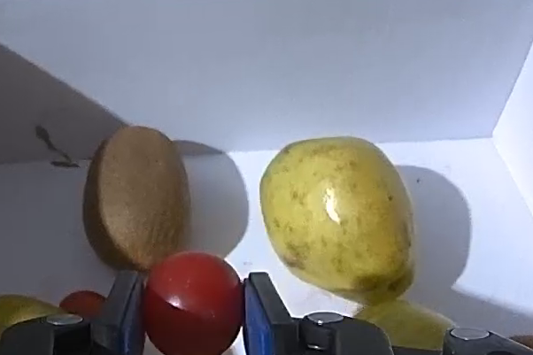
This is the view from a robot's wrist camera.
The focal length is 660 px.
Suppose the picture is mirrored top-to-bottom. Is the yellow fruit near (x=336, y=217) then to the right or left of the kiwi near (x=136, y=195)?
Right
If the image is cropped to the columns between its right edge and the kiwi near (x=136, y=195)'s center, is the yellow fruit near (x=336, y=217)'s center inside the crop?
Yes
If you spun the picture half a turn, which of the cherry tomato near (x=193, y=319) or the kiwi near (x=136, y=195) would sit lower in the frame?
The kiwi
